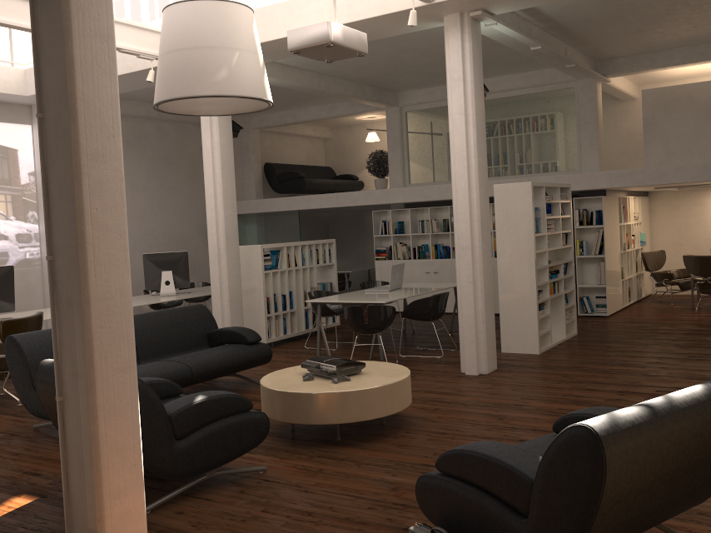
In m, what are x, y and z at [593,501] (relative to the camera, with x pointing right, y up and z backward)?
(1.17, -1.15, -3.62)

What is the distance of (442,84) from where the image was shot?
671 inches

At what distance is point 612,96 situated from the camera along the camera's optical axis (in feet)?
62.0

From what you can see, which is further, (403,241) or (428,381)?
(403,241)

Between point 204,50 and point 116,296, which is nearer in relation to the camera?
point 116,296

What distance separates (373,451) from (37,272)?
429 inches

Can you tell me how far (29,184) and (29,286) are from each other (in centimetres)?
211

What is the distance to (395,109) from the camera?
706 inches

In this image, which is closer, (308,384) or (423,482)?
(423,482)

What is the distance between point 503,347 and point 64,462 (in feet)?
26.4

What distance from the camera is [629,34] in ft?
42.9

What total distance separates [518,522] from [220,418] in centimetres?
302

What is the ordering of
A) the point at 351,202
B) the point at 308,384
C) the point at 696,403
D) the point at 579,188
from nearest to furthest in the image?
the point at 696,403 < the point at 308,384 < the point at 579,188 < the point at 351,202

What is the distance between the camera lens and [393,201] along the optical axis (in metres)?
17.1

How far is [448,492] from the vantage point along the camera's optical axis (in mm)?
4490

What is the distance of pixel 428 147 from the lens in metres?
17.7

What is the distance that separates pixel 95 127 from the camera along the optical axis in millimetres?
4933

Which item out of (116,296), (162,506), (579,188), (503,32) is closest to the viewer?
(116,296)

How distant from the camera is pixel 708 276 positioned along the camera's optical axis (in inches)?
588

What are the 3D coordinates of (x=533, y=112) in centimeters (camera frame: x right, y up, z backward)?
(395, 343, -1624)

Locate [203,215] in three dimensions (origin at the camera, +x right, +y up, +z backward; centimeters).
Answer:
(-398, 135, -1946)

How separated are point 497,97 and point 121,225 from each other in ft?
42.6

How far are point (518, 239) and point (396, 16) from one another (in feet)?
12.9
